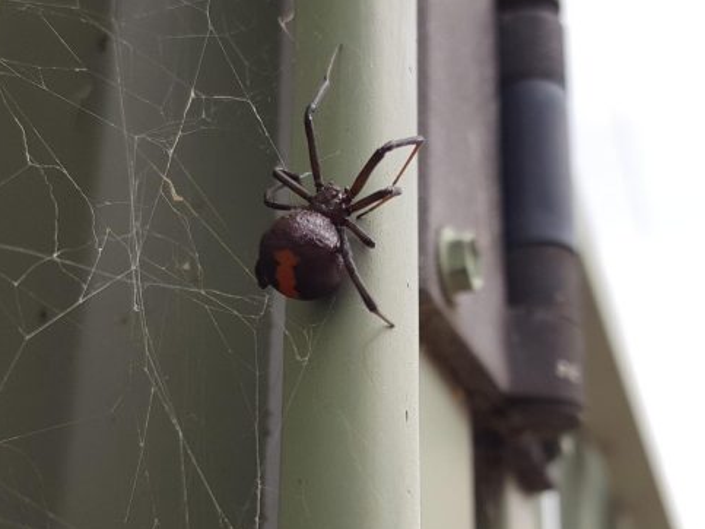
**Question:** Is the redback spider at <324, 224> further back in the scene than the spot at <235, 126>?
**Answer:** no

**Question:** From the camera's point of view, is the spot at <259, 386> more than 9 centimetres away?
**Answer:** yes

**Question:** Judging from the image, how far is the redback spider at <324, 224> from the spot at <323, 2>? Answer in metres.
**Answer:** Around 0.035 metres, point to point.

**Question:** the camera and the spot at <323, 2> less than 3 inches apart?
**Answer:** no

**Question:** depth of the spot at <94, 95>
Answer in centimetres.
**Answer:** About 16.2 centimetres from the camera.

